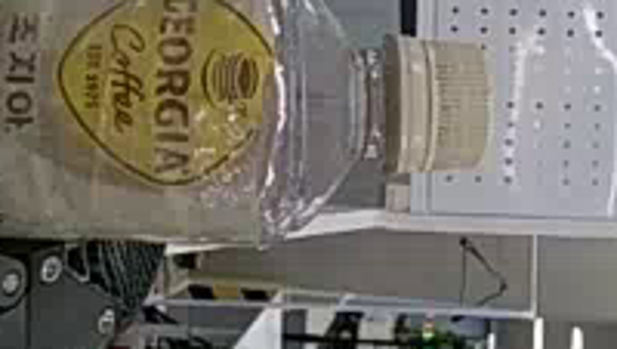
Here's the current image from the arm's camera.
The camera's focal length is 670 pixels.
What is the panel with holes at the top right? It is a white pegboard.
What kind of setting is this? It looks like an indoor workshop or lab with a white pegboard.
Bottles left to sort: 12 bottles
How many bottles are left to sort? 12 bottles
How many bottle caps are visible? One cap
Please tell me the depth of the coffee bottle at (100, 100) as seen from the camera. 4.8 inches
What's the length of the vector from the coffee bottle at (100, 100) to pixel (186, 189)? 0.9 inches
